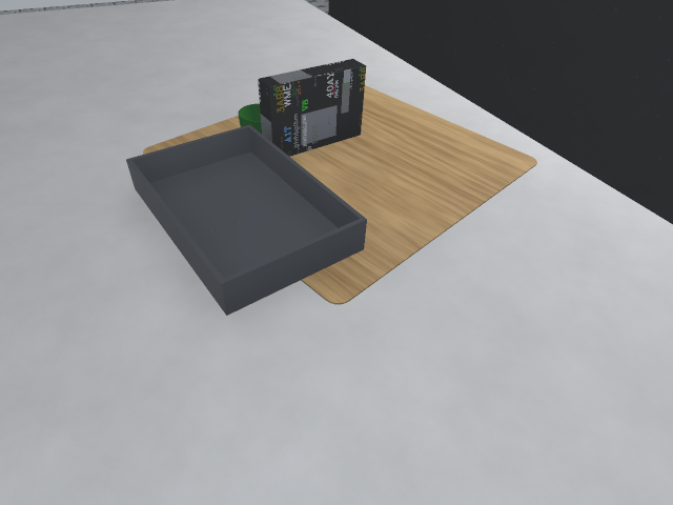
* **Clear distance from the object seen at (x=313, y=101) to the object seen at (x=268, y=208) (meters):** 0.01 m
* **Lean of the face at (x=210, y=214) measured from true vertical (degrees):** 90 degrees
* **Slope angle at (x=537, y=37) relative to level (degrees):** 90 degrees
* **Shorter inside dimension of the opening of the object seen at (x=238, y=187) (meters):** 0.13 m
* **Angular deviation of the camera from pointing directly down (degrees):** 48 degrees
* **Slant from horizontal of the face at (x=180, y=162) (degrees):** 90 degrees
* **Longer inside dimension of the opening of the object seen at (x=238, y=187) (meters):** 0.20 m
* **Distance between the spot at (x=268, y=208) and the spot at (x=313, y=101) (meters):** 0.14 m
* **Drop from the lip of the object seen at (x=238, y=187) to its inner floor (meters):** 0.03 m
